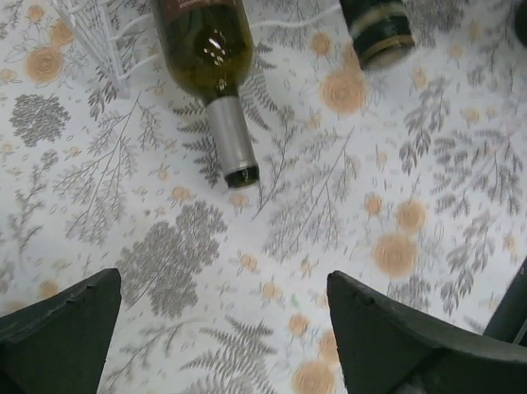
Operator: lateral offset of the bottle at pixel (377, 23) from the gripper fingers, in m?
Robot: I'd say 0.079m right.
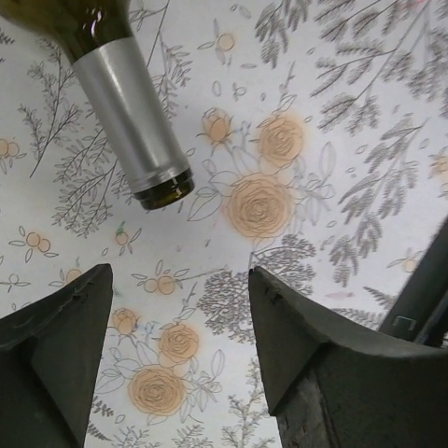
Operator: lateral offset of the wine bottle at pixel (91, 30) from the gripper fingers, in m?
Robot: I'd say 0.033m left.
